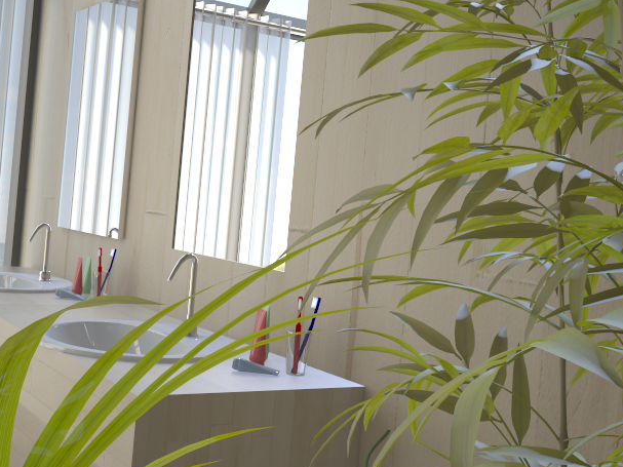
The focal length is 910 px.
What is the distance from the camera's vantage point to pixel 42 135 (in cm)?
395

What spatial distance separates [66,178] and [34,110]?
2.14 feet

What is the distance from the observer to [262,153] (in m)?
2.40

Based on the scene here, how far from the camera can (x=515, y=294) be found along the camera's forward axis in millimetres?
1640

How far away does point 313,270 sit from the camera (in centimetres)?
216

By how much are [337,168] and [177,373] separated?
0.59m

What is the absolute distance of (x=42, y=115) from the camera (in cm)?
397

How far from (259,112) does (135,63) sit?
2.82 feet

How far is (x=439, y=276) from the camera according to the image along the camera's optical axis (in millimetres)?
1804

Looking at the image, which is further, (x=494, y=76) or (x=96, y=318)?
(x=96, y=318)

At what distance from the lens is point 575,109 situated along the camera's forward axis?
74 centimetres

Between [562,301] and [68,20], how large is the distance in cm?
328

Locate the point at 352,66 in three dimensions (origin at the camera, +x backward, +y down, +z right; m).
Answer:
(-2.08, -0.38, 0.09)

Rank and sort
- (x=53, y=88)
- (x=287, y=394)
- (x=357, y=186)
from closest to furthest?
(x=287, y=394)
(x=357, y=186)
(x=53, y=88)

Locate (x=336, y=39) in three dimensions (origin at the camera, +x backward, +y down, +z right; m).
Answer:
(-2.14, -0.46, 0.06)

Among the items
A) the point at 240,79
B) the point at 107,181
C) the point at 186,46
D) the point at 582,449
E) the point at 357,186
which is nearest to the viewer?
the point at 582,449

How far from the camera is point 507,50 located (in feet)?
5.53

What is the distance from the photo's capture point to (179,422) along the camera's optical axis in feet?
5.68

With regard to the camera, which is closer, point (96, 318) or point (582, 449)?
point (582, 449)

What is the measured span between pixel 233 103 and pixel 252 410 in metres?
1.02

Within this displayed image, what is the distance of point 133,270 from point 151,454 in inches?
55.1

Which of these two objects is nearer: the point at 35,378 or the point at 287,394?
the point at 287,394

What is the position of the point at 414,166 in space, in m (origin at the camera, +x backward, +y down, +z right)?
(-1.88, -0.14, 0.21)
